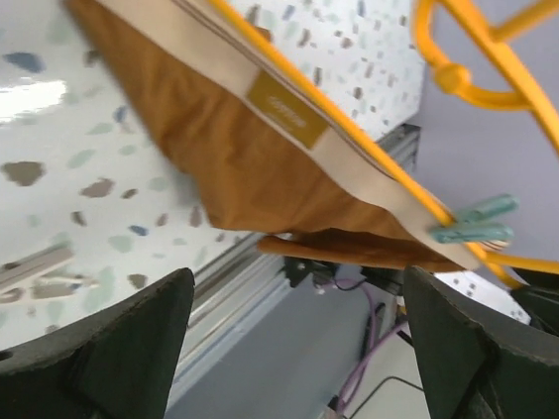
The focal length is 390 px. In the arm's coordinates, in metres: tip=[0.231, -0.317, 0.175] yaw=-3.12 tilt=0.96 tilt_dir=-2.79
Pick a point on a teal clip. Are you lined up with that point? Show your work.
Teal clip: pixel (469, 228)
Going straight down, the gripper lands at: (77, 156)
Error right in the picture ≈ 0.114 m
Error up in the picture ≈ -0.030 m
Picture right, in the arm's axes = (cos(yaw), sin(yaw)) = (cos(-3.12), sin(-3.12)) = (-1.000, -0.022)
Picture up, in the arm's axes = (-sin(yaw), cos(yaw)) = (0.022, -1.000)
Move = error right · picture right + error up · picture up = 0.114 · (-1.000, -0.022) + (-0.030) · (0.022, -1.000) = (-0.115, 0.027) m
Target = tip + move = (0.231, -0.317) + (-0.115, 0.027) = (0.116, -0.290) m
Length of the move = √((-0.115)² + 0.027²) = 0.118 m
Lined up (within 0.02 m)? 0.118 ≥ 0.02, so no
